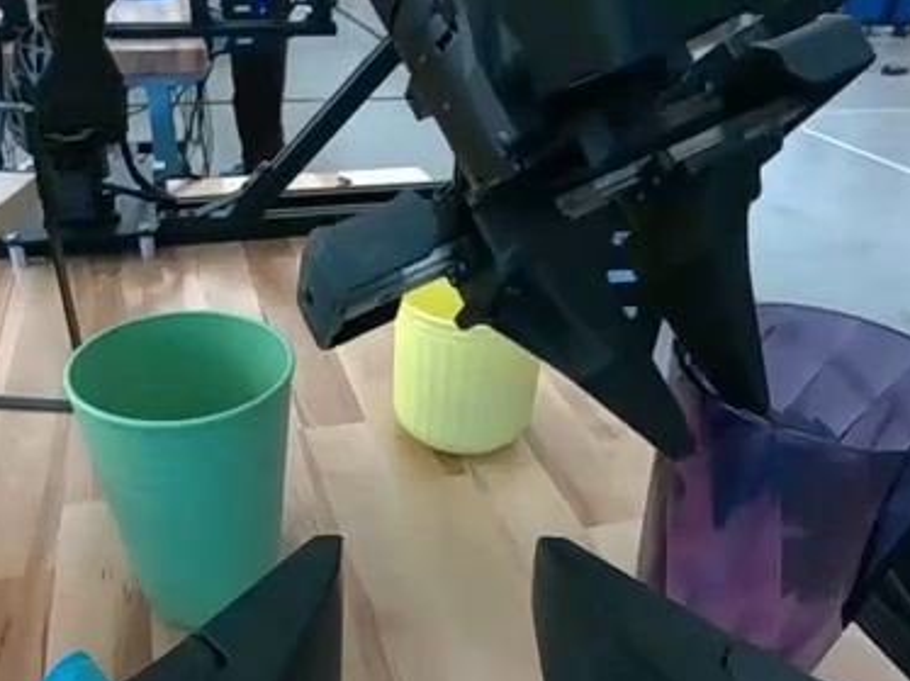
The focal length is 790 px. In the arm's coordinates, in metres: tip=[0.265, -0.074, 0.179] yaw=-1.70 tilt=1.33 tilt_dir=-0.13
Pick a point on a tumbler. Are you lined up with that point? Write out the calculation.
Tumbler: at (813, 482)
Spot straight below the gripper: below the image
Error right in the image ≈ 0.113 m
Error up in the image ≈ 0.096 m
Image right, in the arm's axes = (cos(yaw), sin(yaw)) = (cos(-1.70), sin(-1.70)) = (-0.129, -0.992)
Image up, in the arm's axes = (-sin(yaw), cos(yaw)) = (0.992, -0.129)
Move = error right × image right + error up × image up = 0.113 × (-0.129, -0.992) + 0.096 × (0.992, -0.129) = (0.081, -0.124) m
New position = tip + move = (0.265, -0.074) + (0.081, -0.124) = (0.346, -0.198) m
Length of the move = √(0.081² + (-0.124)²) = 0.148 m
Lined up (within 0.02 m)? 0.148 ≥ 0.02, so no
